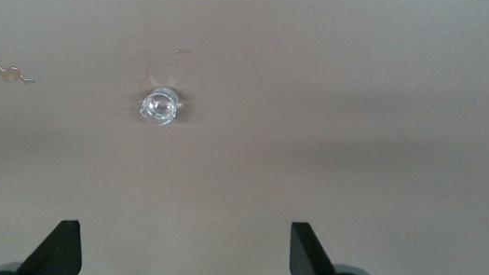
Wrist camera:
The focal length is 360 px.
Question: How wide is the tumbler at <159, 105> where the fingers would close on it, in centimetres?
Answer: 6.4 cm.

